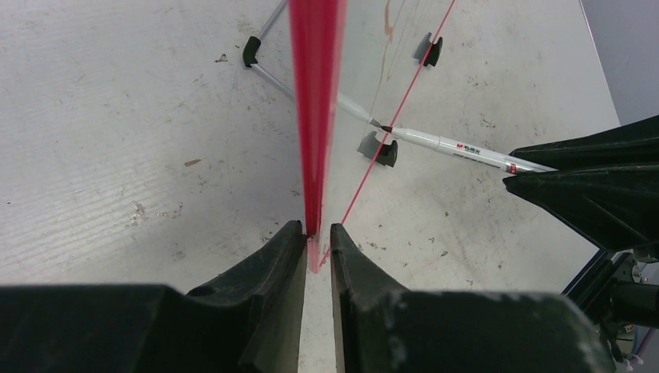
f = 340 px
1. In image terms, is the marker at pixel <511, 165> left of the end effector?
No
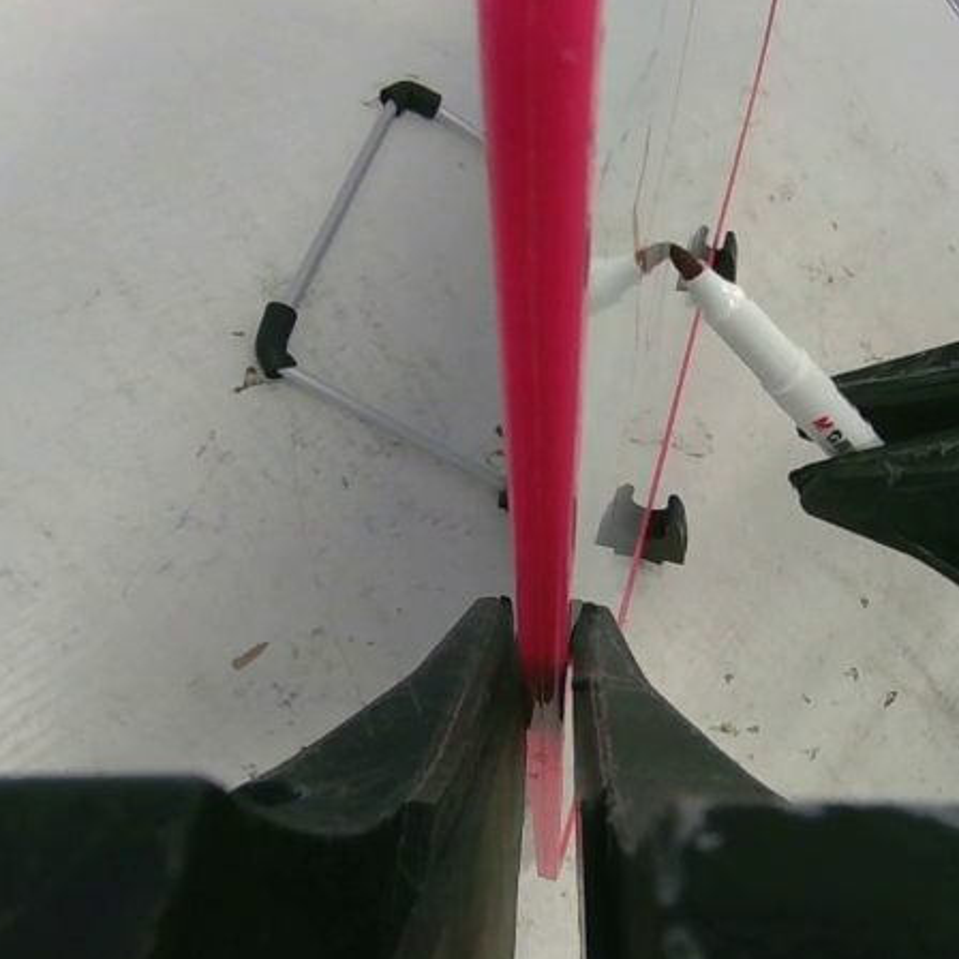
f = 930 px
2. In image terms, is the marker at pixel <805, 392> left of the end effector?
No
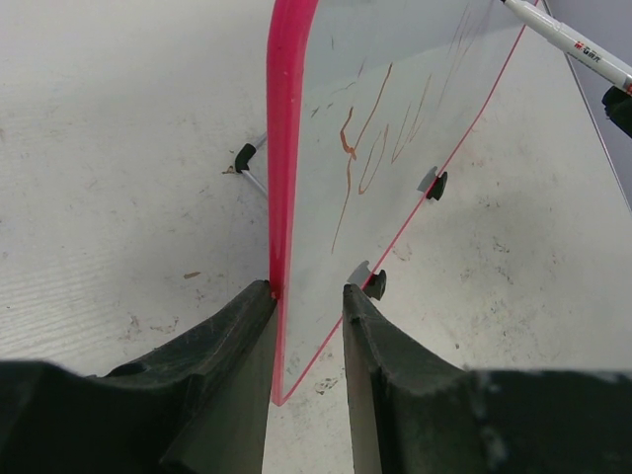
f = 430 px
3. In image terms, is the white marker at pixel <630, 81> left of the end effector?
No
